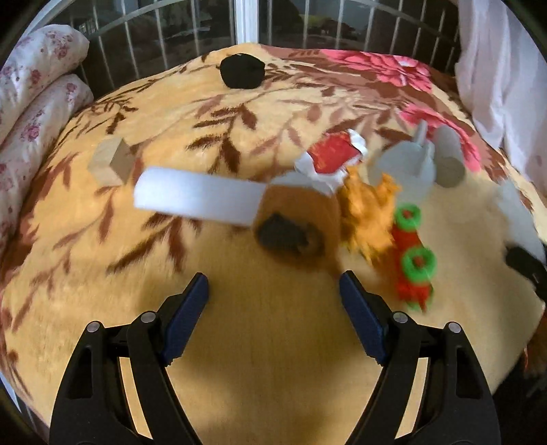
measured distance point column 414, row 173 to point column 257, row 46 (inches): 18.1
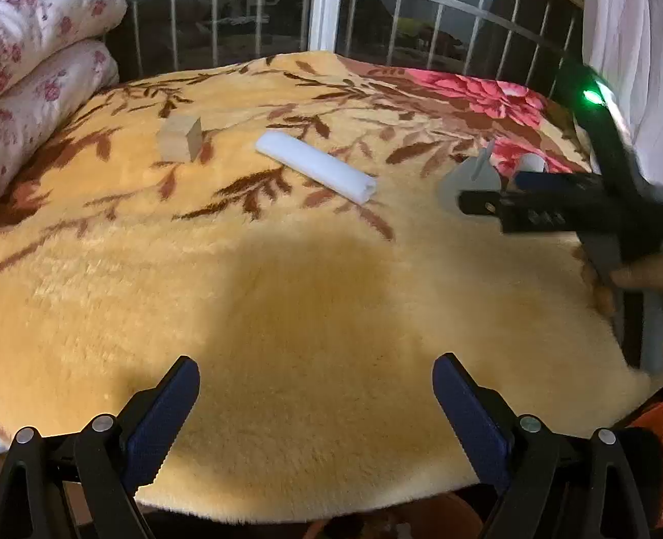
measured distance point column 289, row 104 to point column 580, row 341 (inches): 16.4
